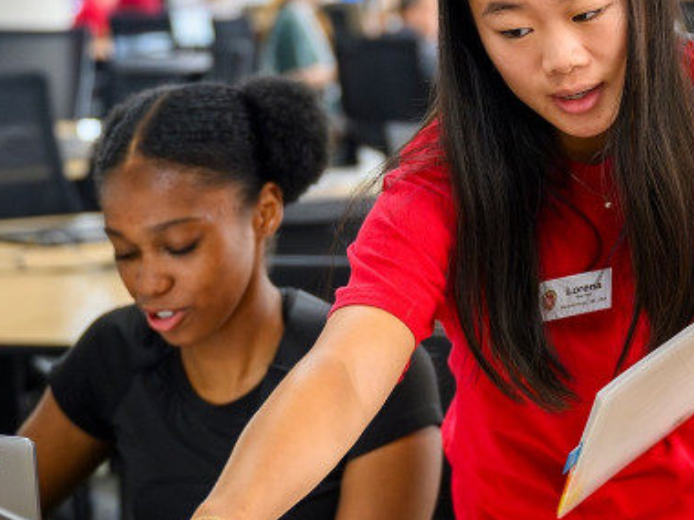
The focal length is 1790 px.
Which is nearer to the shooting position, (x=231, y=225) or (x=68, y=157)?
(x=231, y=225)

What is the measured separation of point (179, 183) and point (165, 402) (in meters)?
0.26

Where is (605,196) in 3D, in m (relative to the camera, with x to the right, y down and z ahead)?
(0.24, -0.06, 1.66)

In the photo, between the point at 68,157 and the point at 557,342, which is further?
the point at 68,157

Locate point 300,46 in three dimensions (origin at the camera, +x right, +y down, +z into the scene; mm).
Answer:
(-204, -970, 8308)

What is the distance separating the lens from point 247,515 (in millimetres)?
1285

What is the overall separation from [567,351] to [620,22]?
33 cm

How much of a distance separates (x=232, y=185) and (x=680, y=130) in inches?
27.2

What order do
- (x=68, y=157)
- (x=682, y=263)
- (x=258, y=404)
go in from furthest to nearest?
(x=68, y=157), (x=258, y=404), (x=682, y=263)

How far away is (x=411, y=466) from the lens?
1976mm

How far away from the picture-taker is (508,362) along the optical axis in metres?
1.67

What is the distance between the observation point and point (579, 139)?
66.2 inches

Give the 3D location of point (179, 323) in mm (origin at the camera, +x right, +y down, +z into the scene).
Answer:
(-184, 72, 2030)

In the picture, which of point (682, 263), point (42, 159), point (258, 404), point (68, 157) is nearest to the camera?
point (682, 263)

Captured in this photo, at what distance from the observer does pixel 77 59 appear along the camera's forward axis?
6.52 meters

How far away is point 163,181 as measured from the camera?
2.14m

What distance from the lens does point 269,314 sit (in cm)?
208

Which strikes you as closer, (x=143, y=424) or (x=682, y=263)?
(x=682, y=263)

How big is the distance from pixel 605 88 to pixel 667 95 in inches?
2.9

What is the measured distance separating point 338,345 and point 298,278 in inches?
40.0

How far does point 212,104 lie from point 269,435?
906 millimetres

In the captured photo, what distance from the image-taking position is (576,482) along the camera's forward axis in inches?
55.6

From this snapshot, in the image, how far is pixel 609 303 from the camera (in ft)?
5.51
